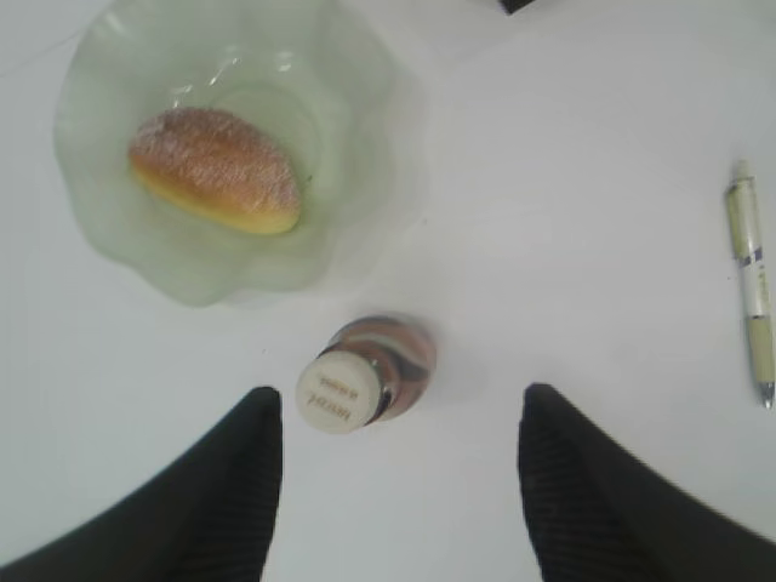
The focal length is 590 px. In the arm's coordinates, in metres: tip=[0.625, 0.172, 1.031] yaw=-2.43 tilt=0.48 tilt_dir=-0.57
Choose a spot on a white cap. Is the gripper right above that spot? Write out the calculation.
White cap: pixel (337, 388)
Going straight down, the gripper lands at: (453, 358)
Error right in the picture ≈ -0.039 m
Error up in the picture ≈ -0.004 m
Picture right, in the arm's axes = (cos(yaw), sin(yaw)) = (cos(-2.43), sin(-2.43)) = (-0.757, -0.653)
Picture up, in the arm's axes = (-sin(yaw), cos(yaw)) = (0.653, -0.757)
Move = error right * picture right + error up * picture up = -0.039 * (-0.757, -0.653) + (-0.004) * (0.653, -0.757) = (0.027, 0.028) m
New position = tip + move = (0.625, 0.172) + (0.027, 0.028) = (0.652, 0.200) m
Length of the move = sqrt(0.027^2 + 0.028^2) = 0.039 m
Lined up (within 0.02 m)? 0.039 >= 0.02, so no
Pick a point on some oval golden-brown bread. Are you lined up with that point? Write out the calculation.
Oval golden-brown bread: pixel (206, 160)
Going straight down, the gripper lands at: (453, 358)
Error right in the picture ≈ -0.141 m
Error up in the picture ≈ 0.115 m
Picture right, in the arm's axes = (cos(yaw), sin(yaw)) = (cos(-2.43), sin(-2.43)) = (-0.757, -0.653)
Picture up, in the arm's axes = (-sin(yaw), cos(yaw)) = (0.653, -0.757)
Move = error right * picture right + error up * picture up = -0.141 * (-0.757, -0.653) + 0.115 * (0.653, -0.757) = (0.182, 0.005) m
New position = tip + move = (0.625, 0.172) + (0.182, 0.005) = (0.807, 0.177) m
Length of the move = sqrt(0.182^2 + 0.005^2) = 0.182 m
Lined up (within 0.02 m)? 0.182 >= 0.02, so no
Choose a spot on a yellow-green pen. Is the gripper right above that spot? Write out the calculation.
Yellow-green pen: pixel (742, 199)
Going straight down, the gripper lands at: (453, 358)
Error right in the picture ≈ 0.171 m
Error up in the picture ≈ 0.099 m
Picture right, in the arm's axes = (cos(yaw), sin(yaw)) = (cos(-2.43), sin(-2.43)) = (-0.757, -0.653)
Picture up, in the arm's axes = (-sin(yaw), cos(yaw)) = (0.653, -0.757)
Move = error right * picture right + error up * picture up = 0.171 * (-0.757, -0.653) + 0.099 * (0.653, -0.757) = (-0.065, -0.187) m
New position = tip + move = (0.625, 0.172) + (-0.065, -0.187) = (0.560, -0.015) m
Length of the move = sqrt((-0.065)^2 + (-0.187)^2) = 0.198 m
Lined up (within 0.02 m)? 0.198 >= 0.02, so no
